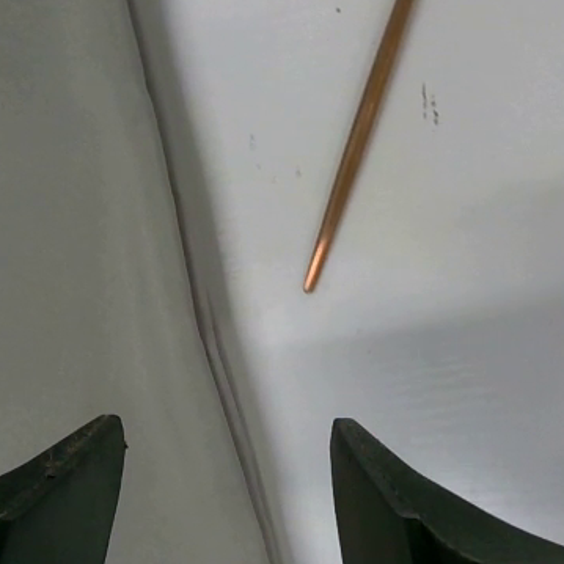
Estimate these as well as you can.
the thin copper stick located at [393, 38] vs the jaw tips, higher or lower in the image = higher
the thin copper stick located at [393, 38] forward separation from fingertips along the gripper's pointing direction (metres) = 0.167
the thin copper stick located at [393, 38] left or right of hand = right
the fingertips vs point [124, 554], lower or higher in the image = higher
